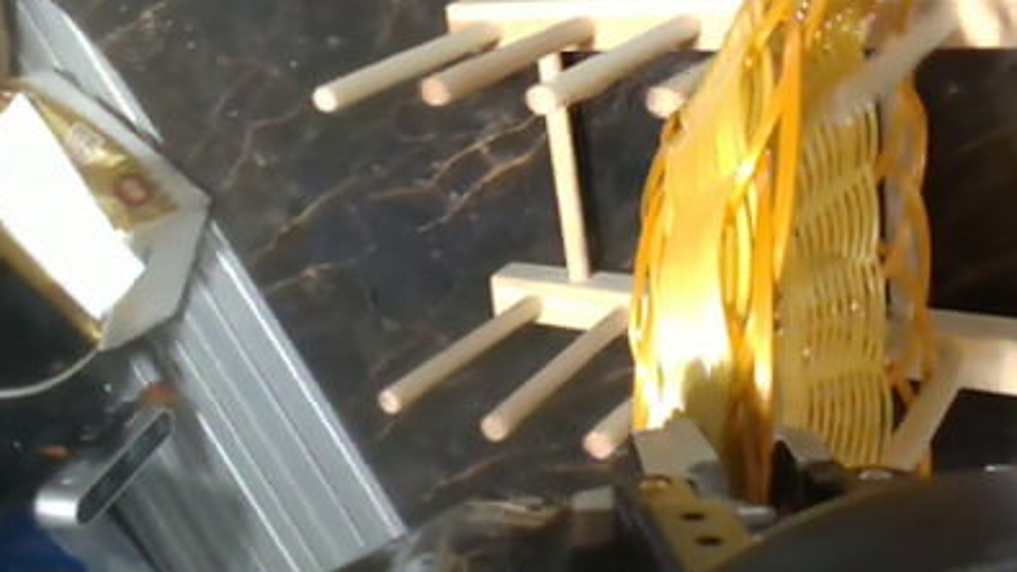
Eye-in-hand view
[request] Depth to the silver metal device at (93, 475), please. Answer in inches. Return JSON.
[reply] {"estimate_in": 23.3}
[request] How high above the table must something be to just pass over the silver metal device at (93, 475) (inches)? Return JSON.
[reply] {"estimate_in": 3.8}
